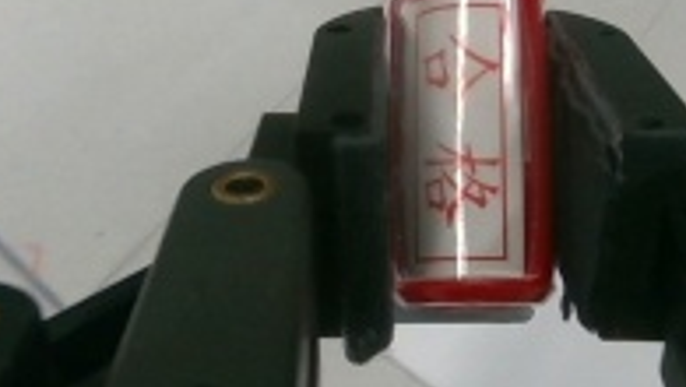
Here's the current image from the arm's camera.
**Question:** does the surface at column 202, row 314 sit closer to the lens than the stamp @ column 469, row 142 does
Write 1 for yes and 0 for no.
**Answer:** 1

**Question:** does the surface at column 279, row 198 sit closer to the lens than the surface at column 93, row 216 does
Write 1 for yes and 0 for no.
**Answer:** 1

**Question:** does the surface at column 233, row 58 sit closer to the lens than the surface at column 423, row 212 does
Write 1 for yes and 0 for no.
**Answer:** 0

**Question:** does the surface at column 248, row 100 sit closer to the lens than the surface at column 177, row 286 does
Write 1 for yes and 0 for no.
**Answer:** 0

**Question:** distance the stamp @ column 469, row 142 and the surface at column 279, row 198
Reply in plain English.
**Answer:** The segment joining the stamp @ column 469, row 142 and the surface at column 279, row 198 has a length of 1.3 inches.

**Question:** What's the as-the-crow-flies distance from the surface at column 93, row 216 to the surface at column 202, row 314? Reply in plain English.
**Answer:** Measured in 3D, the distance from the surface at column 93, row 216 to the surface at column 202, row 314 is 7.7 inches.

